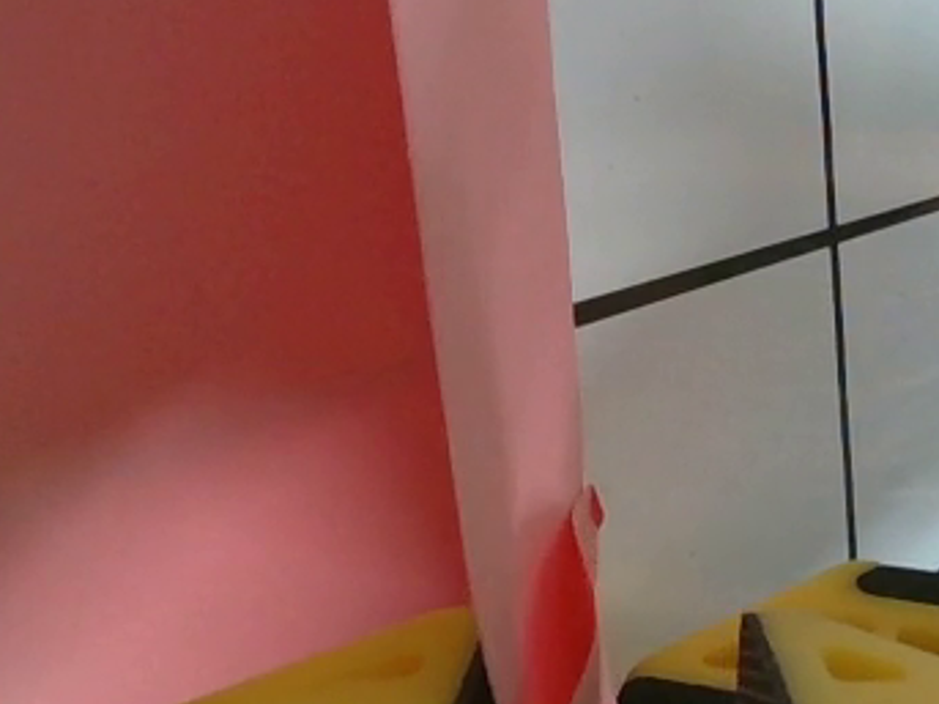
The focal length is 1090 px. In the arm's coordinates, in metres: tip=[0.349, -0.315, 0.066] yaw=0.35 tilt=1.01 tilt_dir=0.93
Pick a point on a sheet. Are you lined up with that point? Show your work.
Sheet: at (97, 204)
Where the gripper would land if lowered vertically: (250, 560)
Gap right in the picture ~ -0.019 m
Gap up in the picture ~ 0.041 m
Picture right, in the arm's axes = (cos(yaw), sin(yaw)) = (cos(0.35), sin(0.35)) = (0.939, 0.343)
Picture up, in the arm's axes = (-sin(yaw), cos(yaw)) = (-0.343, 0.939)
Move = gap right * picture right + gap up * picture up = -0.019 * (0.939, 0.343) + 0.041 * (-0.343, 0.939) = (-0.032, 0.032) m
New position = tip + move = (0.349, -0.315) + (-0.032, 0.032) = (0.317, -0.283) m
Length of the move = sqrt((-0.032)**2 + 0.032**2) = 0.045 m
Lined up (within 0.02 m)? 0.045 >= 0.02, so no
